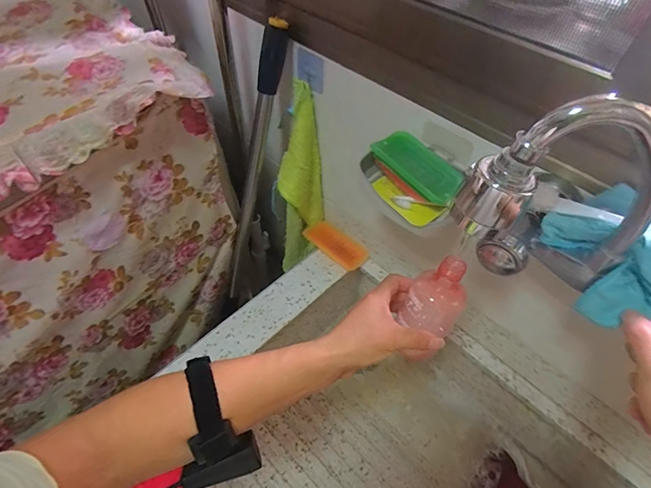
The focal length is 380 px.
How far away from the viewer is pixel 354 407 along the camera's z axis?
73.5 cm

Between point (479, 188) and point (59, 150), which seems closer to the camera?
point (479, 188)

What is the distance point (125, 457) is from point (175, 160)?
0.385 meters

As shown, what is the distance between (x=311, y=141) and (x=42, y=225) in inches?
15.25

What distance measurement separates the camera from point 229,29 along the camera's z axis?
58.6cm

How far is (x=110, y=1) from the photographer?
0.612 metres

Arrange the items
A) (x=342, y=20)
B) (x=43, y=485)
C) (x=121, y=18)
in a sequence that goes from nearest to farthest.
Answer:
(x=43, y=485) → (x=121, y=18) → (x=342, y=20)

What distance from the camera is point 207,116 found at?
54.0 cm

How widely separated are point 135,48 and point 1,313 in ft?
1.301

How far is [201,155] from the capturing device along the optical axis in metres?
0.564

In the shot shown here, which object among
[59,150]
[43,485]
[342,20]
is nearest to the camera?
[43,485]

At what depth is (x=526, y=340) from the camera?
1.798 feet

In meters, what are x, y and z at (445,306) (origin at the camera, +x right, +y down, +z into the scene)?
(0.118, 0.061, 0.369)

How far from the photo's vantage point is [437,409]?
735mm

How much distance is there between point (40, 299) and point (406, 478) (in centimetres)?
63.3

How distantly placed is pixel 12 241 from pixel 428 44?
76.5 cm

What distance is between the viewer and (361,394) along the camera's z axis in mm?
759

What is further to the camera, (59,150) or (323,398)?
(323,398)

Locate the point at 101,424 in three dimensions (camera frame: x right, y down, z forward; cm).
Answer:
(-17.0, 13.7, 28.6)

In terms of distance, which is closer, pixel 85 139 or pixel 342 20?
pixel 85 139

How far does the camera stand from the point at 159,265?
24.86 inches

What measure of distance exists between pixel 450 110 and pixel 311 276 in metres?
0.509

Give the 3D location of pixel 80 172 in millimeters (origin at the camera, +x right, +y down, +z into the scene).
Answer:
(-292, -85, 449)
